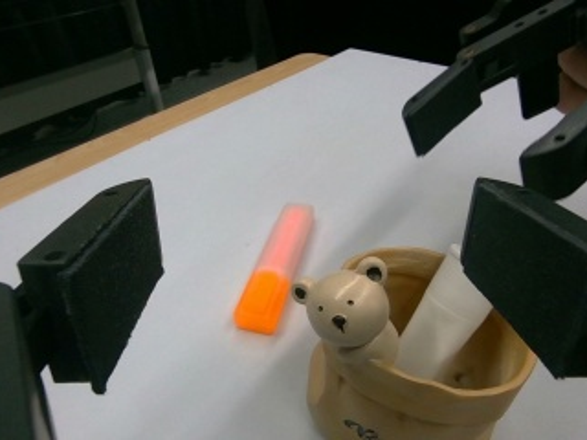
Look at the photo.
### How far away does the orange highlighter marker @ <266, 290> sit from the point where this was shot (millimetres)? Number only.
246

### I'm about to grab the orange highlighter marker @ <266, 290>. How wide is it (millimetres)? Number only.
23

